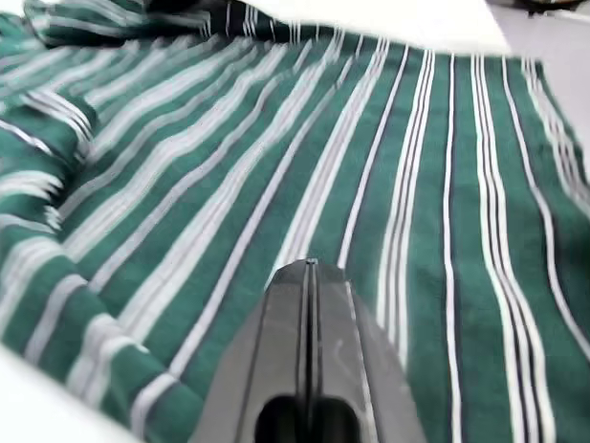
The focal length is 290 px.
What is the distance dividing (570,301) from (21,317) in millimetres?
234

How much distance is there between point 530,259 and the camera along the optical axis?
5.47 inches

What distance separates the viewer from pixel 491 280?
0.12m

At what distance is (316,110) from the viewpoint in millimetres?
244

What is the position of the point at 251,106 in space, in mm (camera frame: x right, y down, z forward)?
(-37, -96, 250)

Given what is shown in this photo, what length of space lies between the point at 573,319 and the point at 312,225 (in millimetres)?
122

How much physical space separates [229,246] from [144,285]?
0.133 ft

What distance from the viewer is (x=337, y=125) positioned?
0.742 ft

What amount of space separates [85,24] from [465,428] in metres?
0.47

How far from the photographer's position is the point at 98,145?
0.682 ft

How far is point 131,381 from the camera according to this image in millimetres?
95

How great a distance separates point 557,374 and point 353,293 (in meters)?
0.09

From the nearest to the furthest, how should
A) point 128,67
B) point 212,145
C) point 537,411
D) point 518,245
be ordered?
1. point 537,411
2. point 518,245
3. point 212,145
4. point 128,67

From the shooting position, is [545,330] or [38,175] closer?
[545,330]

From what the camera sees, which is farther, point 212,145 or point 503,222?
point 212,145

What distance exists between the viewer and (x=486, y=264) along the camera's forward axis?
5.06 inches

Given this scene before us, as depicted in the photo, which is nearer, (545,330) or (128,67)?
(545,330)

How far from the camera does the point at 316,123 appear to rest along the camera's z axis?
0.23 meters

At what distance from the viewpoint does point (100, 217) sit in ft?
0.52

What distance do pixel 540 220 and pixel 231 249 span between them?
16.4 centimetres

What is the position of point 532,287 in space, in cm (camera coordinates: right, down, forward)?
(11.0, 3.1, 13.1)

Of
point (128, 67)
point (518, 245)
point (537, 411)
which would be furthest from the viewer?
point (128, 67)

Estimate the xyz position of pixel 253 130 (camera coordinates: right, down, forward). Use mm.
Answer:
(-31, -68, 223)
